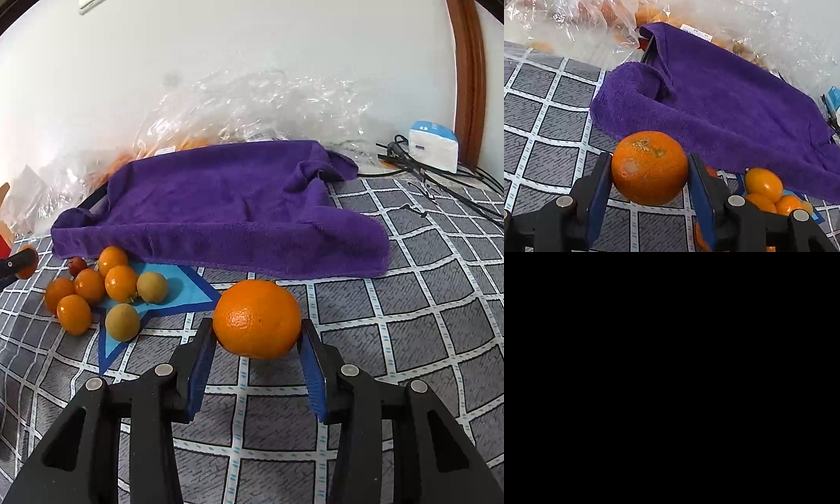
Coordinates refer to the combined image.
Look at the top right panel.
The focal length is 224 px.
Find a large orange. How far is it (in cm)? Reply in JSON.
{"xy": [650, 167], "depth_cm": 10.0}
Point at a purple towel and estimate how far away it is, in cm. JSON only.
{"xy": [712, 100], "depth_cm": 27.0}
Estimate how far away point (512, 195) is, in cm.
11.6
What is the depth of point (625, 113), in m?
0.174
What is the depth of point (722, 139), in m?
0.178
